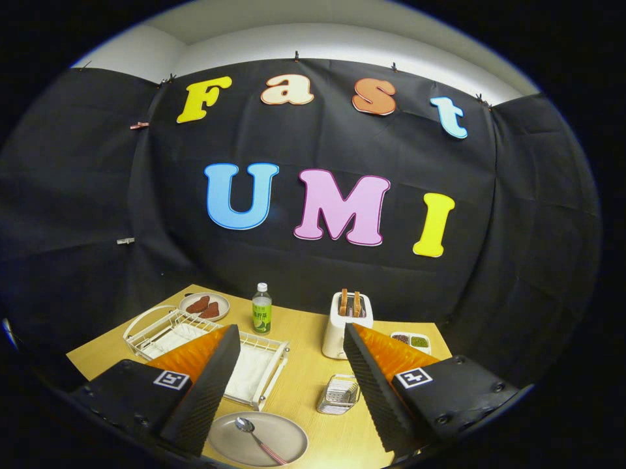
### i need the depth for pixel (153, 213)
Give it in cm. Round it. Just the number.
85

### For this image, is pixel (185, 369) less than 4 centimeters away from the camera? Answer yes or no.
No

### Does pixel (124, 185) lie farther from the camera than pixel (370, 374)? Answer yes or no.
Yes

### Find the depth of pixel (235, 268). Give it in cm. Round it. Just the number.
86

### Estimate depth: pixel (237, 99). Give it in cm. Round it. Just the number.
77

